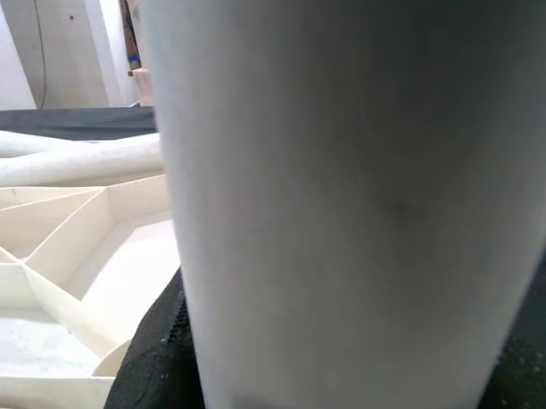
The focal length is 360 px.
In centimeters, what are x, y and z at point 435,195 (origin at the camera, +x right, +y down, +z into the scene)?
(2.2, -0.1, 4.9)

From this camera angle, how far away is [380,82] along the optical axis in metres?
0.045

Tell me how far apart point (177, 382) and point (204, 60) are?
0.051 meters

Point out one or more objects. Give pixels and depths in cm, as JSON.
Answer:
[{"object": "leg", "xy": [344, 192], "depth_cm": 5.0}]

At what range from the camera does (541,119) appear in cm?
4.8

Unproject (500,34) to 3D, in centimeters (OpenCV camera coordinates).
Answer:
(2.8, -2.1, 4.3)

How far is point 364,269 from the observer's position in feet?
0.176

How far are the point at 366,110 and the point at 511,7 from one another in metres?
0.021

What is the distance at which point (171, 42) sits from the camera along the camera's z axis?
51 mm

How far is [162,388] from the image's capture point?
5.8cm

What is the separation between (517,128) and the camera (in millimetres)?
48

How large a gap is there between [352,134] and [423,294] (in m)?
0.027

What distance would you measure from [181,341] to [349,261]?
1.31 inches

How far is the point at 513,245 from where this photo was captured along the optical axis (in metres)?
0.054

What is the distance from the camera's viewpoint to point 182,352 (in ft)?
0.205
